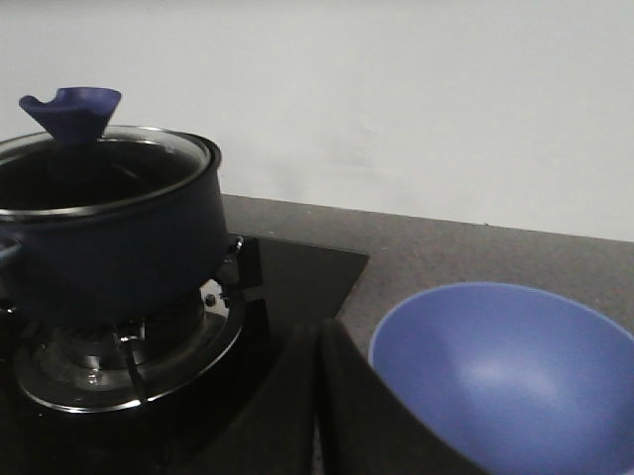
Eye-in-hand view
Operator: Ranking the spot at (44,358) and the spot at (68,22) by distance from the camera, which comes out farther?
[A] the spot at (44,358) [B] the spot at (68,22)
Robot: B
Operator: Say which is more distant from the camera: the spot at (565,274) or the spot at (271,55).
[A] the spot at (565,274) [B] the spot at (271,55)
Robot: B
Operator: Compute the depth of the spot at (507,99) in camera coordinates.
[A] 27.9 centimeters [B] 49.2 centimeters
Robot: B
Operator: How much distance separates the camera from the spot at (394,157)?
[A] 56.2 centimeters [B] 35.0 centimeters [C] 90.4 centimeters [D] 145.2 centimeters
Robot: A
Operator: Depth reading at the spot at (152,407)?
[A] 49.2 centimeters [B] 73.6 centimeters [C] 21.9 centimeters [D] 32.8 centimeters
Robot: D
